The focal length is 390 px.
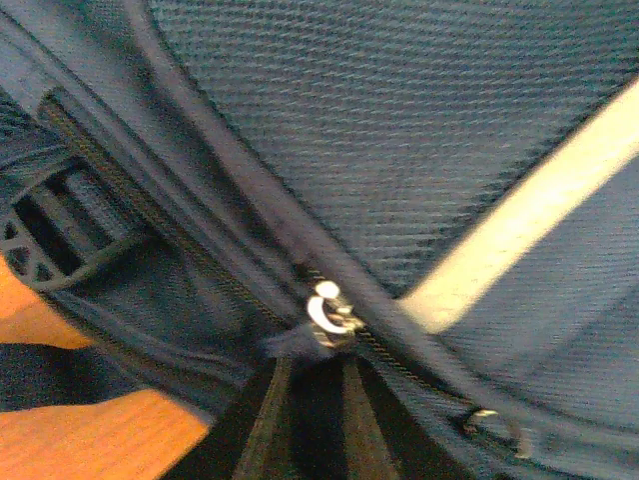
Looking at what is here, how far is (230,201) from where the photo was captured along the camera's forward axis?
9.1 cm

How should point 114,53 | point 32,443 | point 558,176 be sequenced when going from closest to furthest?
point 558,176, point 114,53, point 32,443

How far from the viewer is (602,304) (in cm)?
7.3

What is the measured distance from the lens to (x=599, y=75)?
0.075m

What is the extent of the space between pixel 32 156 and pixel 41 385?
0.087 metres

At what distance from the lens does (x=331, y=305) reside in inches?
3.25

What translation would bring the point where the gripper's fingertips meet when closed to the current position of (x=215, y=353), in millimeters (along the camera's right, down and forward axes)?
(-28, -4, 11)

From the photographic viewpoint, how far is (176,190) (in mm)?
95

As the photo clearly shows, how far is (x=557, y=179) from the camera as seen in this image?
0.073 m

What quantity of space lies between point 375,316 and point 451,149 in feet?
0.116

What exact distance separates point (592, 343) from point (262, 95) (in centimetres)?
7.9

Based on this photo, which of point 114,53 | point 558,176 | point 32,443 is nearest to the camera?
point 558,176

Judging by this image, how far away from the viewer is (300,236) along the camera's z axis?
7.4 centimetres

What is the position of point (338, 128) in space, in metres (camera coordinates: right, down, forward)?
(0.005, -0.022, 0.076)

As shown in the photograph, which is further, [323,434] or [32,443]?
[32,443]

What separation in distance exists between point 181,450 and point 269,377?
92mm

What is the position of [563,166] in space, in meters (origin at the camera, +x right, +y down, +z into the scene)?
(0.047, -0.014, 0.073)

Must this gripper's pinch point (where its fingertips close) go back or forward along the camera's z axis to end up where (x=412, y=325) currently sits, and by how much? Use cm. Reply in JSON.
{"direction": "back", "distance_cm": 2.3}

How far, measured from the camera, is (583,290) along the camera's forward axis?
73 millimetres

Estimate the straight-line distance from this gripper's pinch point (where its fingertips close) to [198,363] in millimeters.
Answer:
35

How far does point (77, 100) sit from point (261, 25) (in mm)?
53

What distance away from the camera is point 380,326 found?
76 millimetres

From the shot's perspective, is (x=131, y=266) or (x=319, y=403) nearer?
(x=319, y=403)

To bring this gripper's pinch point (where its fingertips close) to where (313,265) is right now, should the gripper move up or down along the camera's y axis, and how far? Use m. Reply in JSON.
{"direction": "up", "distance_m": 0.030}

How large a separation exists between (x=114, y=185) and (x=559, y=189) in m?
0.102

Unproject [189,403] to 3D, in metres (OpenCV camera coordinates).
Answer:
(-0.035, 0.045, 0.109)

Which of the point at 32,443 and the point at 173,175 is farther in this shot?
the point at 32,443
